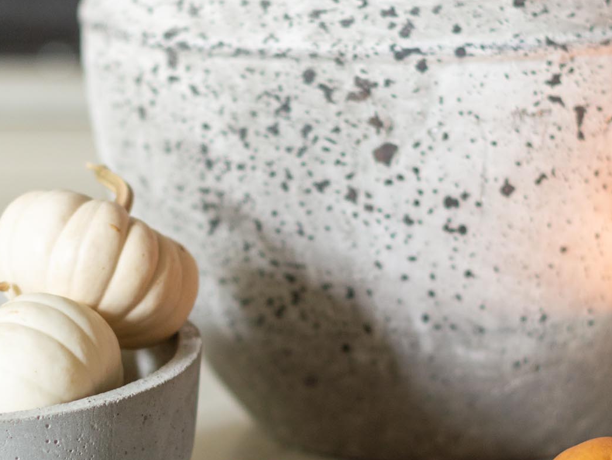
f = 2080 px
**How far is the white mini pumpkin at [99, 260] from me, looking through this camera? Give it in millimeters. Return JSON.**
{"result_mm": 839}

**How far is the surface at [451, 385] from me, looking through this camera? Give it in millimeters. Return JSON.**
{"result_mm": 951}

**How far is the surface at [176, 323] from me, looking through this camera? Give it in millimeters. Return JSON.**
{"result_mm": 873}

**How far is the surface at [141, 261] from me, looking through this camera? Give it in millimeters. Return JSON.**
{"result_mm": 843}

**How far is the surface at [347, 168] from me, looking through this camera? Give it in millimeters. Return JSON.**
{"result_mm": 904}

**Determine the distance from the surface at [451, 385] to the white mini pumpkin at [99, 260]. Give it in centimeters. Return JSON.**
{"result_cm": 19.7}

